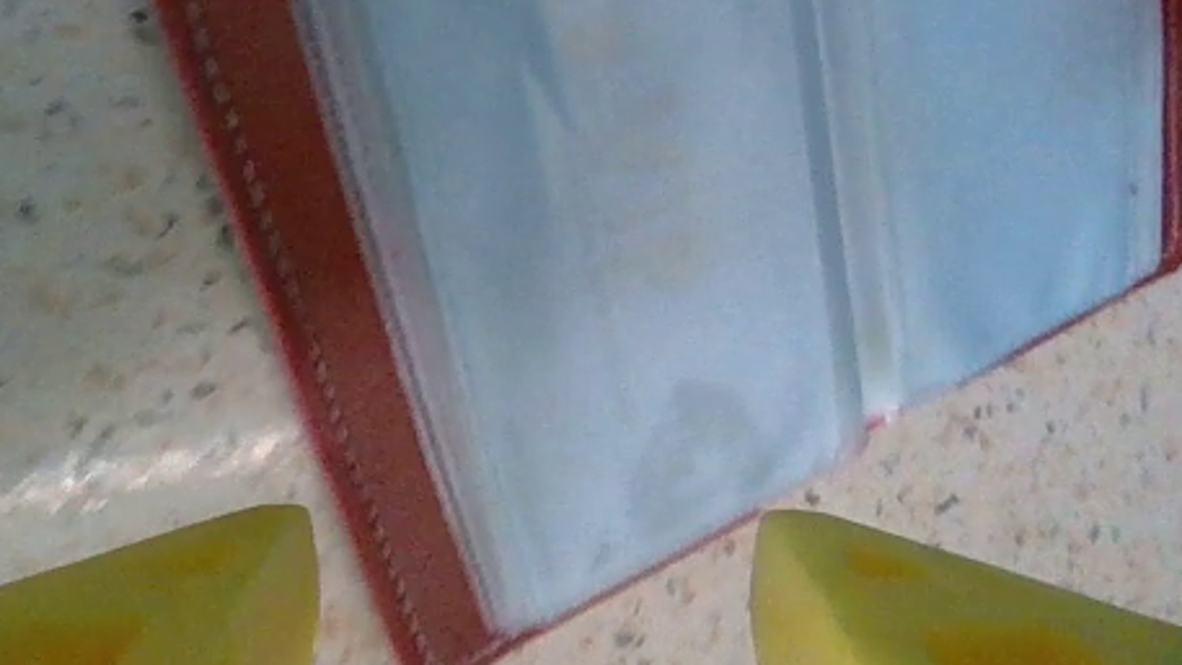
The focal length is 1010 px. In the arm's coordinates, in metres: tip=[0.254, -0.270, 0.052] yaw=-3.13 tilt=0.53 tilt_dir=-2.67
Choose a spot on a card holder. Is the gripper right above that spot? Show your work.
Card holder: pixel (459, 228)
Spot straight below the gripper: (407, 414)
Error right in the picture ≈ 0.007 m
Error up in the picture ≈ 0.023 m
Picture right, in the arm's axes = (cos(yaw), sin(yaw)) = (cos(-3.13), sin(-3.13)) = (-1.000, -0.012)
Picture up, in the arm's axes = (-sin(yaw), cos(yaw)) = (0.012, -1.000)
Move = error right × picture right + error up × picture up = 0.007 × (-1.000, -0.012) + 0.023 × (0.012, -1.000) = (-0.007, -0.023) m
New position = tip + move = (0.254, -0.270) + (-0.007, -0.023) = (0.247, -0.293) m
Length of the move = √((-0.007)² + (-0.023)²) = 0.024 m
Lined up (within 0.02 m)? 0.024 ≥ 0.02, so no
